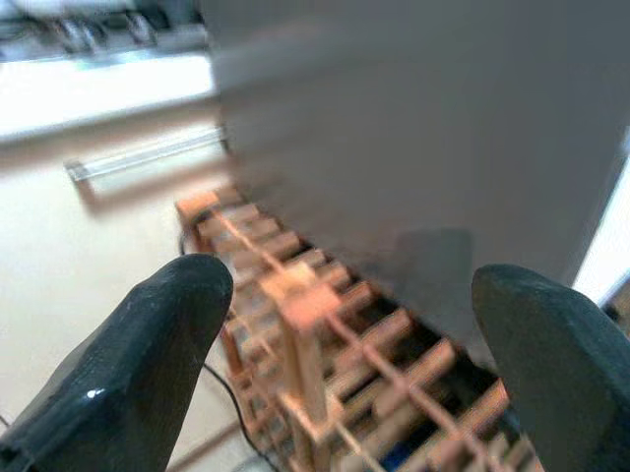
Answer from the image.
In camera coordinates, point (475,454) has a depth of 0.256 meters.
The z-distance from the camera to point (567,342) is 0.067 meters.
Straight-line distance, point (55,194) to point (604,64): 0.495 meters.
The estimated depth of point (604,64) from the camera is 0.163 meters.
From where the picture was taken, point (37,174) is about 0.426 meters away.
Point (55,194) is at a depth of 0.443 meters.
Along the camera's viewing axis, point (206,241) is 0.539 meters out.
